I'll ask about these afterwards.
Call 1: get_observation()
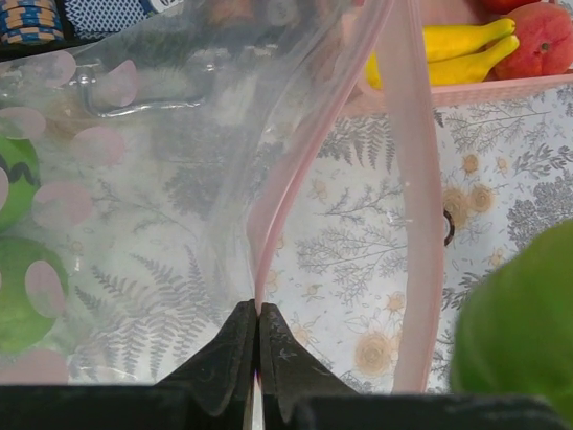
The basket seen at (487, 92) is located 0.370m from the end effector's fingertips.
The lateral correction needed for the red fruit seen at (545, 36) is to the right.
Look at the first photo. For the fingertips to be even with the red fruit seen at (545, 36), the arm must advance 0.348m.
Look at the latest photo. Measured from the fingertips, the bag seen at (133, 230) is 0.229m away.
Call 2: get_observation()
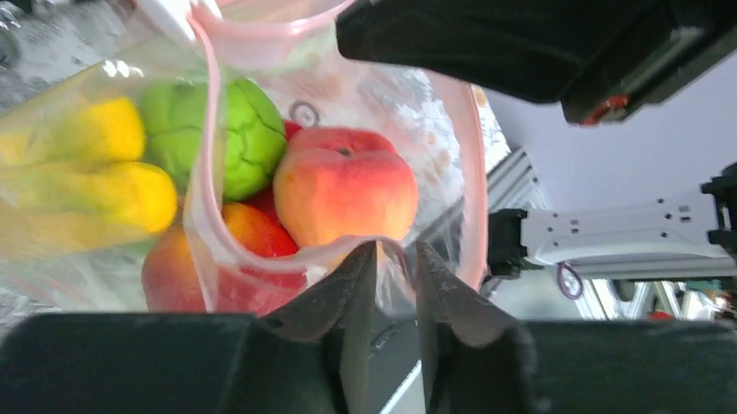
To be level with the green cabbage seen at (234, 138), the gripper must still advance 0.063m.
